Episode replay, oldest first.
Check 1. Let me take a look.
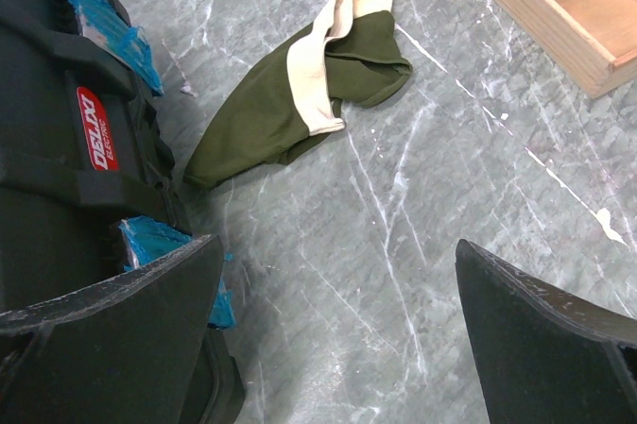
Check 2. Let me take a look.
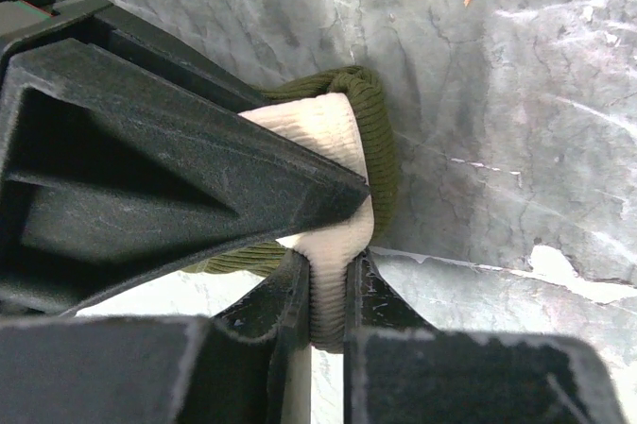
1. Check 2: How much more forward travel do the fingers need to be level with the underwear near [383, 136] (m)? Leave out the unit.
0.01
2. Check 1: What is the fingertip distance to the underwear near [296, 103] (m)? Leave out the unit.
0.27
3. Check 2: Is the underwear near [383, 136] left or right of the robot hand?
right
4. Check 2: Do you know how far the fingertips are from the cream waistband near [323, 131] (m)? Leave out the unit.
0.05
